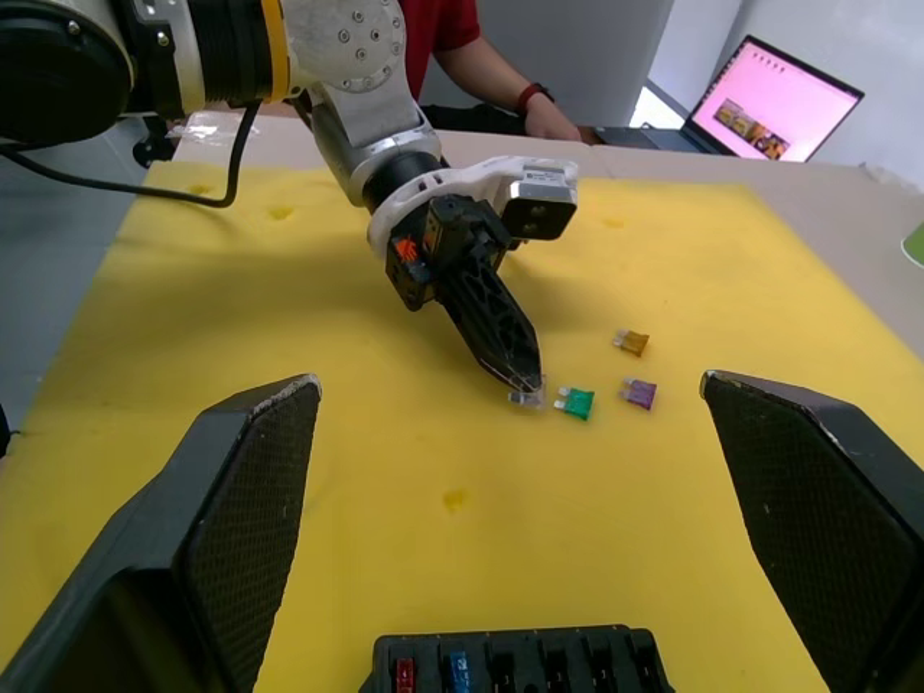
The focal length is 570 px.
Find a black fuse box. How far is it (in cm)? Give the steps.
Pixel: (601, 657)
Edge pixels: (374, 659), (660, 659)
Size in pixels = 660 − 374 = 286 px
Actual size ≈ 9.0 cm
Distance = focal length × actual size ÷ size in pixels = 570 × 9.0 ÷ 286 = 17.9 cm
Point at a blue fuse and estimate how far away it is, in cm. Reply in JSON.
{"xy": [456, 657], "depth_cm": 17.5}
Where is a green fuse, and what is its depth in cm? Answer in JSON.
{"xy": [579, 403], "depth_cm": 28.4}
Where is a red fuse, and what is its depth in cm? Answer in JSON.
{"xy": [406, 664], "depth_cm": 17.2}
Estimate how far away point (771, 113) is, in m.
1.158
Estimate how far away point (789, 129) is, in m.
1.118
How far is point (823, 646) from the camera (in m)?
0.072
